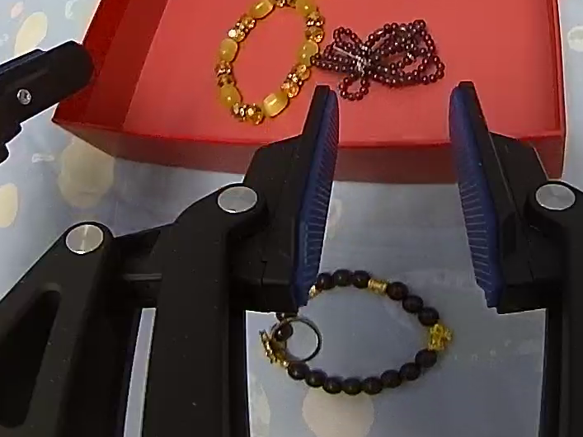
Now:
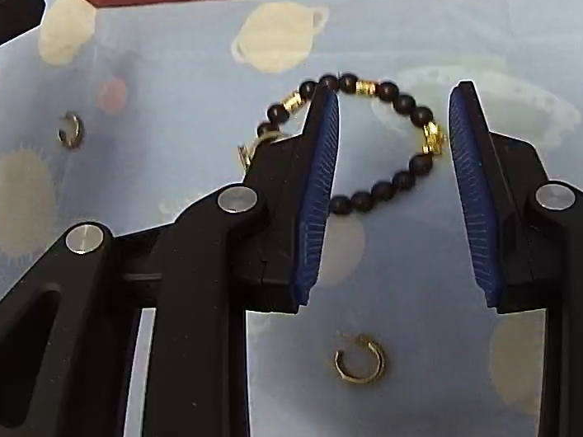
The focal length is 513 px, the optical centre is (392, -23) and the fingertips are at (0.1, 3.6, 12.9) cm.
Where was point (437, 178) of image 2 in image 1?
[439, 369]
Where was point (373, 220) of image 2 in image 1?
[380, 402]
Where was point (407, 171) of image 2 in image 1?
[414, 364]
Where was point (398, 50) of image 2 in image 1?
[409, 250]
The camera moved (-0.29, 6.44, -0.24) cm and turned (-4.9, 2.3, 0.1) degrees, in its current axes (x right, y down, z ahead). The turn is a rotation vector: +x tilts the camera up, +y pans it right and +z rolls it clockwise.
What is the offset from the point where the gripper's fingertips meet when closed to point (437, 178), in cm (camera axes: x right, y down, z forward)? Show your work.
Match in image 1: (439, 369)
Lens distortion: too large to triangulate
Depth ~ 16.2 cm
Right of the camera ~ 1.5 cm
Down from the camera ~ 6.7 cm
Offset = (right, down, depth) - fingertips = (1.5, 6.7, 16.2) - (0.1, 3.6, 12.9) = (1.4, 3.1, 3.3) cm
Between the fingers? no
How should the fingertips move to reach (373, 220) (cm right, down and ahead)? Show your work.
Match in image 1: (380, 402)
Lens distortion: too large to triangulate
Depth ~ 15.9 cm
Right of the camera ~ -0.6 cm
Down from the camera ~ 8.2 cm
Offset = (right, down, depth) - fingertips = (-0.6, 8.2, 15.9) - (0.1, 3.6, 12.9) = (-0.7, 4.6, 3.0) cm
Between the fingers? no
